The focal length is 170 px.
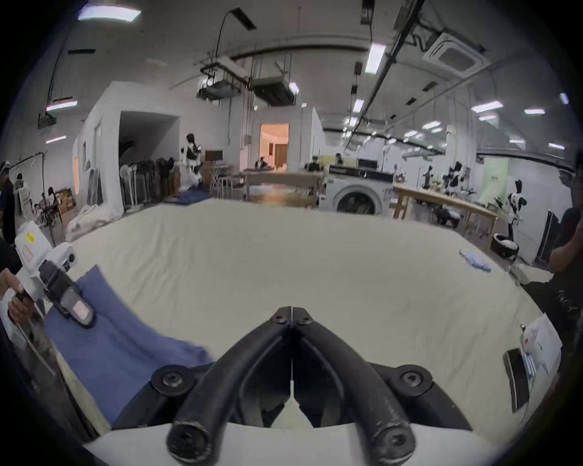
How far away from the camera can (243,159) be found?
5.789 meters

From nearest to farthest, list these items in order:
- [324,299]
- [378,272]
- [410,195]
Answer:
[324,299], [378,272], [410,195]

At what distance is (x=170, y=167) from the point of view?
138.84 inches

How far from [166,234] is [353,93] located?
9.454 metres

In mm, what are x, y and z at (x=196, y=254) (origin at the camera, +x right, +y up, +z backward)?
(-265, -60, -432)

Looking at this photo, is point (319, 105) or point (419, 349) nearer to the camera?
point (419, 349)

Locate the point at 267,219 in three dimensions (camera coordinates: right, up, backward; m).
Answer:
(-0.105, 0.061, -0.761)

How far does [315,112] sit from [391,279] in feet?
23.052

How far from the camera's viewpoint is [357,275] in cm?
39.7

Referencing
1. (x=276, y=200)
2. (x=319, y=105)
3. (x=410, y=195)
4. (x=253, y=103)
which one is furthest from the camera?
(x=319, y=105)

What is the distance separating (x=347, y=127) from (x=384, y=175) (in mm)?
7810

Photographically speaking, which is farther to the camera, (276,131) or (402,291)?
(276,131)

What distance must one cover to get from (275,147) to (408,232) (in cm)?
655.3

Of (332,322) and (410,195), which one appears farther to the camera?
(410,195)

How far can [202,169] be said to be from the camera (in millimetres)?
4054

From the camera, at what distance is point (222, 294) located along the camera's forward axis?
1.005 feet

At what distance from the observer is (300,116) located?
5.288m

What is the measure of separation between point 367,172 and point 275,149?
5824mm

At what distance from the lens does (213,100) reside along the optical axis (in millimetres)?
4667

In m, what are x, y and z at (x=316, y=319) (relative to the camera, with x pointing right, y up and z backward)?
(0.043, -0.148, -0.272)

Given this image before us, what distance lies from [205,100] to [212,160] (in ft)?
7.116

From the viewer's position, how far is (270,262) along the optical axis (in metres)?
0.430

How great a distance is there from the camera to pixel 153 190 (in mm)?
3728
